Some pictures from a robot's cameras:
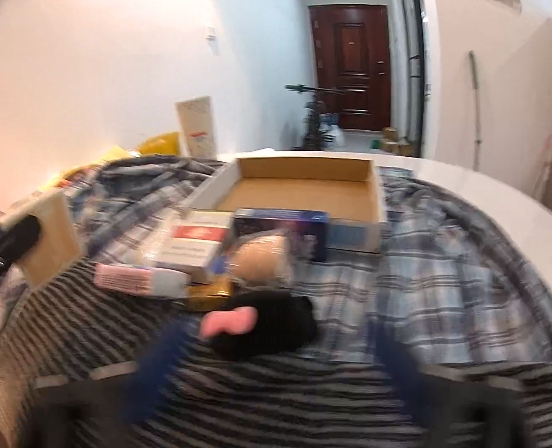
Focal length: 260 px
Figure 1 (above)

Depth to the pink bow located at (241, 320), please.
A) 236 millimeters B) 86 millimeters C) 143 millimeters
C)
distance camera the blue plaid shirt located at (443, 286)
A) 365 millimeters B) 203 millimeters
B)
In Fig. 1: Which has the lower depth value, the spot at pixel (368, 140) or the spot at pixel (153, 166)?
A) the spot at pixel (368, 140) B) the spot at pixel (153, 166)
B)
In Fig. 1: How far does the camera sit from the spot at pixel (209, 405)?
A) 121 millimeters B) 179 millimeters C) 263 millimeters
A)
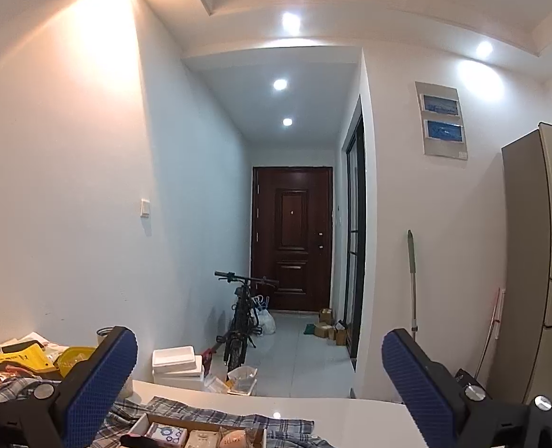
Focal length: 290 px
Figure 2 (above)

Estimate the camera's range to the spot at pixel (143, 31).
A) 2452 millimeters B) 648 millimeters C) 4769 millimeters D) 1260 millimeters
D)
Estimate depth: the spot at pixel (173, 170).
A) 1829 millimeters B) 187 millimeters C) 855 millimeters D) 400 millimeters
A)
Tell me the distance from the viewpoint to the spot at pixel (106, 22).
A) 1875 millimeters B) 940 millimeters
B)
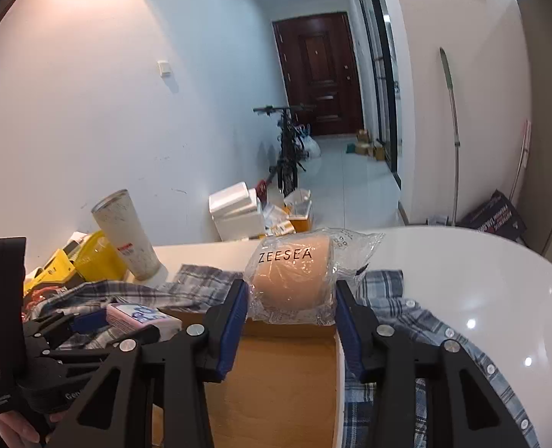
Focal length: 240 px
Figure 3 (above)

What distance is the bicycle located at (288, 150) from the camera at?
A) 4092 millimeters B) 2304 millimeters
B)
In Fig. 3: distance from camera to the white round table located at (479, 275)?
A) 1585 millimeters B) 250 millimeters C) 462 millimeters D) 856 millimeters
B)
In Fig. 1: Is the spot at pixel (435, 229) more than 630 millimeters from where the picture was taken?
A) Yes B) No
B)
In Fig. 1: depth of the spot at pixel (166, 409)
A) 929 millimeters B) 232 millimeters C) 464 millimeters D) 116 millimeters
D)
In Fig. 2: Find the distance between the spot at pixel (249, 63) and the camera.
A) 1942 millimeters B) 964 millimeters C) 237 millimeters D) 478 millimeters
A)
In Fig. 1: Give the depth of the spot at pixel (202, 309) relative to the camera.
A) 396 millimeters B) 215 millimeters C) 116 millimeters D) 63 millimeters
B)
